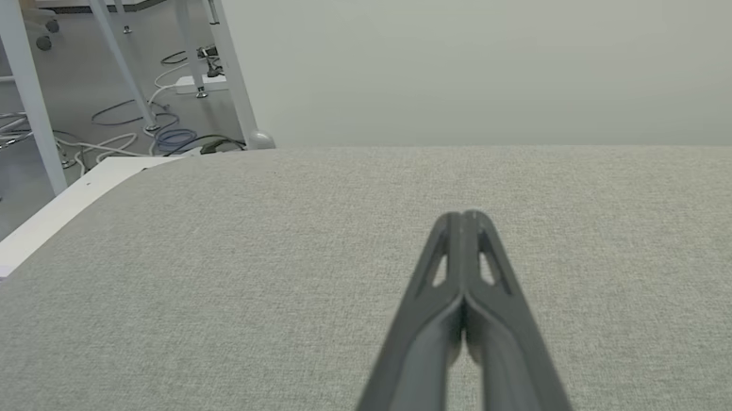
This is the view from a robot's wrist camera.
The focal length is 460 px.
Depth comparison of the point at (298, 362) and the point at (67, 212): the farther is the point at (67, 212).
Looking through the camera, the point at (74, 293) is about 362 mm away.
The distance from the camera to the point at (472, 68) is 650 mm.
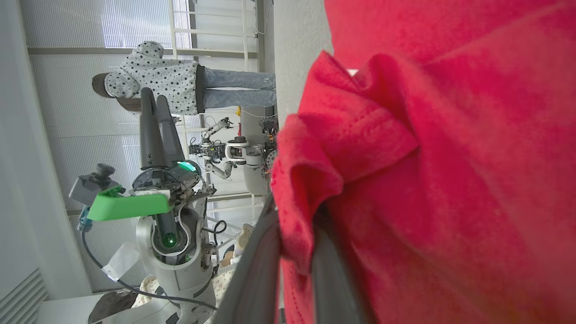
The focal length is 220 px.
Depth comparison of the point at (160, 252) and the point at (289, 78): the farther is the point at (289, 78).
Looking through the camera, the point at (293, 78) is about 350 mm away.
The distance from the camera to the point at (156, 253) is 265 mm.
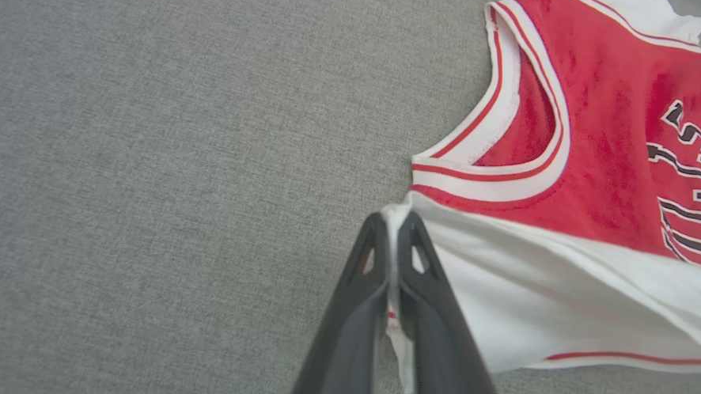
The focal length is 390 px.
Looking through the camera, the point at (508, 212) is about 197 mm away.
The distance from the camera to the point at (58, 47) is 212 mm.
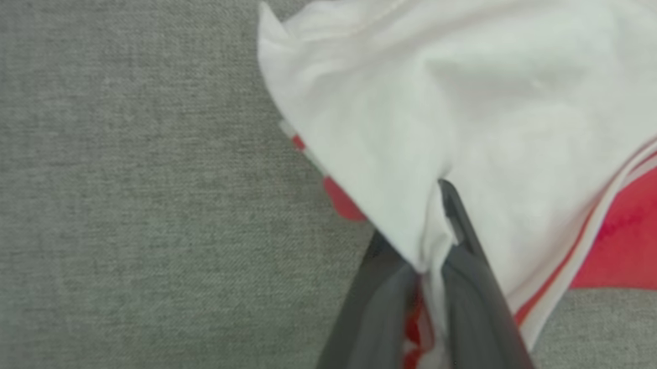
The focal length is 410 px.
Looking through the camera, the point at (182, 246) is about 132 mm away.
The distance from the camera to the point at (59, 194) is 133 mm.
